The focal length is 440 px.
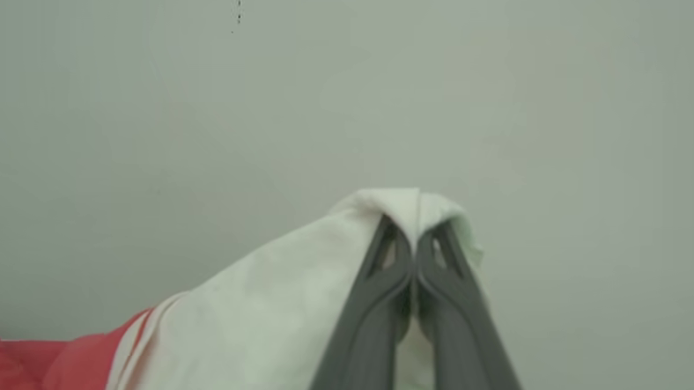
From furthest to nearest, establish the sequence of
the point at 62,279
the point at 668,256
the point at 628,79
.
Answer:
the point at 62,279, the point at 668,256, the point at 628,79

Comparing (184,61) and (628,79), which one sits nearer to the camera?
(628,79)

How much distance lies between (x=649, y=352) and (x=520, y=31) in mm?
383

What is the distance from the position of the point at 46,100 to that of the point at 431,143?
22.04 inches

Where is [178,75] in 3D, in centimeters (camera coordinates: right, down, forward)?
(-21.5, -15.5, 58.8)

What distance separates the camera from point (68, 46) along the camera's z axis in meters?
0.641

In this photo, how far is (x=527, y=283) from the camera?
474 millimetres

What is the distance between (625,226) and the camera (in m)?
0.428

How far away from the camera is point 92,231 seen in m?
0.680

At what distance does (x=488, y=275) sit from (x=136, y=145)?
1.627ft

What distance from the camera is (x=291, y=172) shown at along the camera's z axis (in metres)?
0.554

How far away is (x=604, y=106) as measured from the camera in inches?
13.62

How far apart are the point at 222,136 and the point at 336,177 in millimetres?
163

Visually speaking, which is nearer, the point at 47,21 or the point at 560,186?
the point at 560,186

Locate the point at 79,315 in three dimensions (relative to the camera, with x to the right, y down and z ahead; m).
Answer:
(-0.407, 0.185, 0.716)

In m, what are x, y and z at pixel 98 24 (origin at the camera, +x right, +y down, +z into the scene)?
(-0.331, -0.229, 0.618)

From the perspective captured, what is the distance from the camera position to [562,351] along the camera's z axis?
472 mm

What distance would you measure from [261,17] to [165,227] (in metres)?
0.315

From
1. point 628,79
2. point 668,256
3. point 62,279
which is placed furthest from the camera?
point 62,279

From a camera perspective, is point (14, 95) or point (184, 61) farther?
point (14, 95)

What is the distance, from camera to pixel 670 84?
0.322 metres

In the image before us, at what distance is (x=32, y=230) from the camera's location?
0.722m

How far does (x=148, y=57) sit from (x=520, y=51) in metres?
0.479
